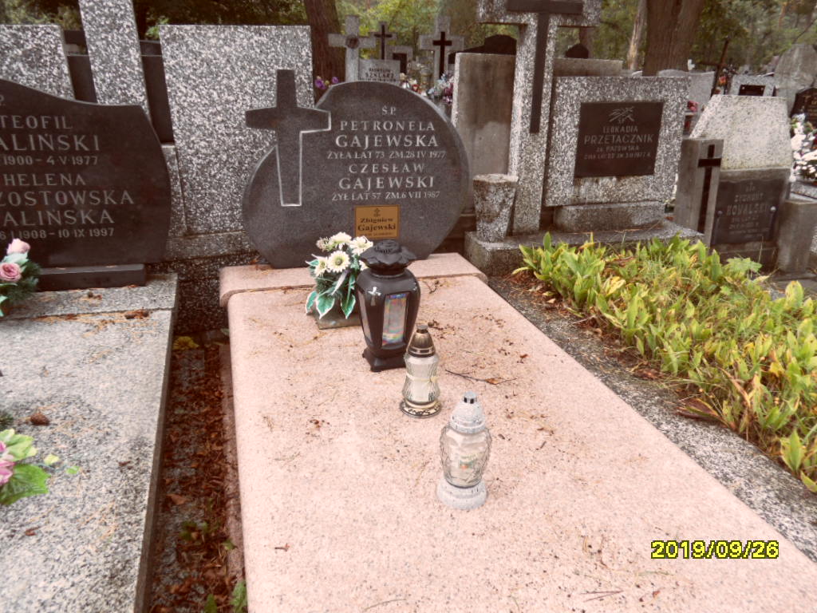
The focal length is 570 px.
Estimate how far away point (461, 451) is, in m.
1.021
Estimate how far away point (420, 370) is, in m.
1.315
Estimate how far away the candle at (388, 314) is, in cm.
155.6
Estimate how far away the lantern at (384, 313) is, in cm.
155.6
